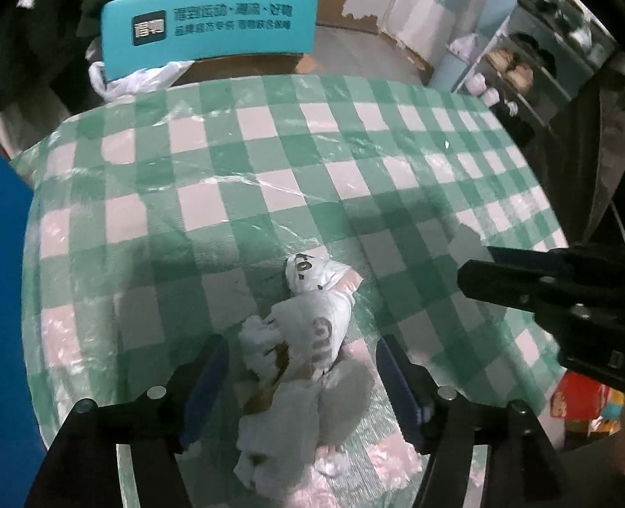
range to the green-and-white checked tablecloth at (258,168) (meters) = 0.195
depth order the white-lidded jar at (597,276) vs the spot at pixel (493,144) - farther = not in this picture
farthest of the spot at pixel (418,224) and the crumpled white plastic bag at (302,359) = spot at pixel (418,224)
